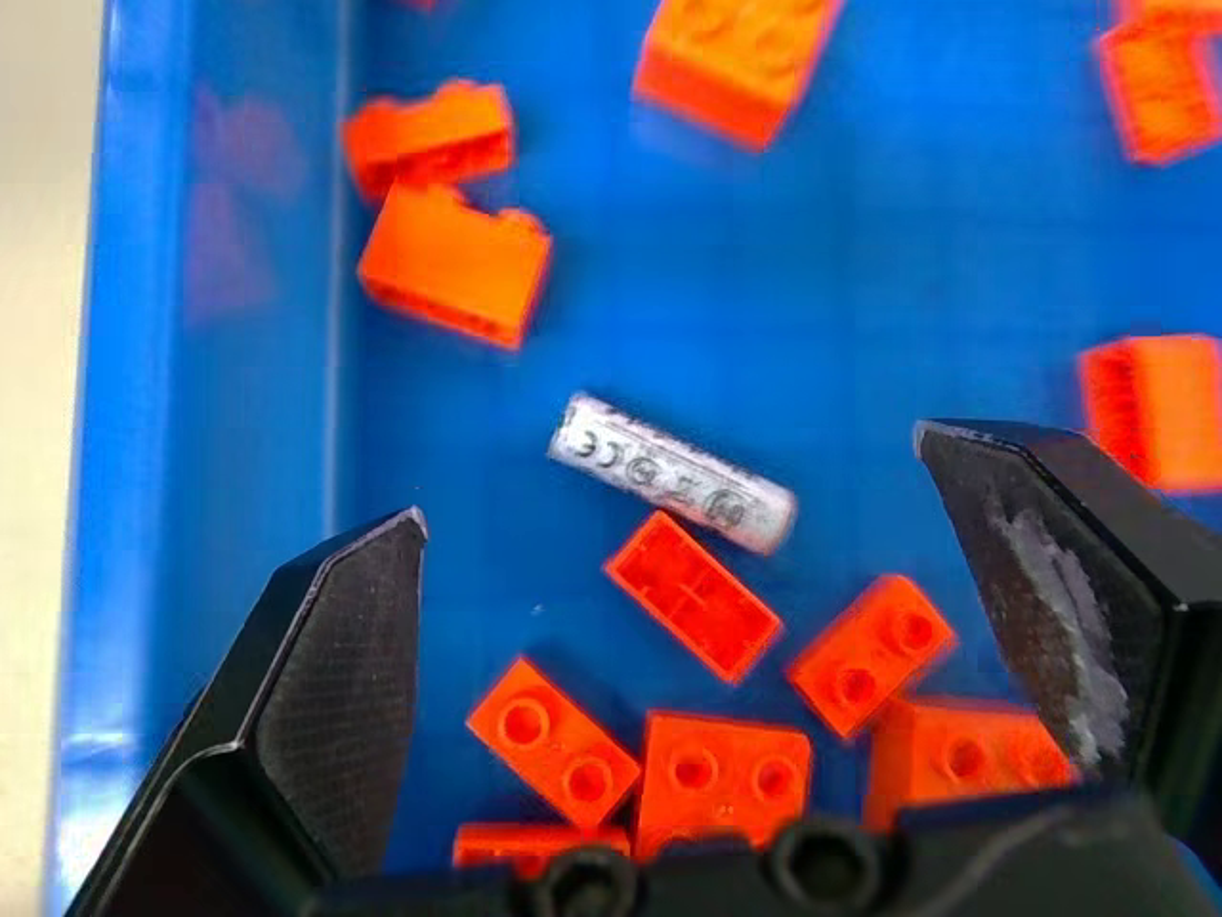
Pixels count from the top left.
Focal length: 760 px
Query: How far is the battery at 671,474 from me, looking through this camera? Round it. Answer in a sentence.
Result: From where the picture was taken, the battery at 671,474 is about 14 centimetres away.
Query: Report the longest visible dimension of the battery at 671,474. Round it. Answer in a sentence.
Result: The physical length of the battery at 671,474 comes to roughly 5 centimetres.
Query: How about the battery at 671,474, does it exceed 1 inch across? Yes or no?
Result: No
